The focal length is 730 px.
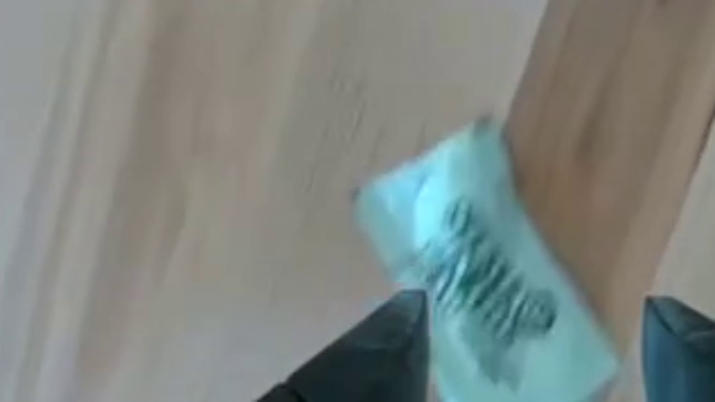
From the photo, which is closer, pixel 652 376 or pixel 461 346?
pixel 652 376

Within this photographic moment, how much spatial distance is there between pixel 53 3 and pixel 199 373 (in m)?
0.080

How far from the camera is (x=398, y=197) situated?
0.506 ft

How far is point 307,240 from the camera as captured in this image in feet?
0.517

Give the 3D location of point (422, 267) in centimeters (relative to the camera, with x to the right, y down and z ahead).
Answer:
(1.4, 1.4, 15.5)

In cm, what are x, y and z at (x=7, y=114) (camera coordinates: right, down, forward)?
(-6.8, -1.7, 15.7)

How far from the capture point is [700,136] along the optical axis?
15.0 centimetres

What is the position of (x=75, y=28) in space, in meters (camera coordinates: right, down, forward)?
(-0.054, -0.034, 0.154)

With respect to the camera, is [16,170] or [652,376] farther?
[16,170]

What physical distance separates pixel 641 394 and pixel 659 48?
0.255ft

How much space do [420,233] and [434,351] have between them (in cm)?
2.5

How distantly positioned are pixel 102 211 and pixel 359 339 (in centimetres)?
8.5

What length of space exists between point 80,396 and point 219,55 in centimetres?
7.8

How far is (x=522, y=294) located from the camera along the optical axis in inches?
6.00

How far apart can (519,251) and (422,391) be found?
6.3 cm

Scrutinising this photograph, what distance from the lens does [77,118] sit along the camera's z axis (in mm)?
157

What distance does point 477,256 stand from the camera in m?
0.151

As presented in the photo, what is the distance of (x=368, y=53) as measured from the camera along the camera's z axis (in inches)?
5.97

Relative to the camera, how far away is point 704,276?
0.154 meters

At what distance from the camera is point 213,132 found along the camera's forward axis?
156 millimetres
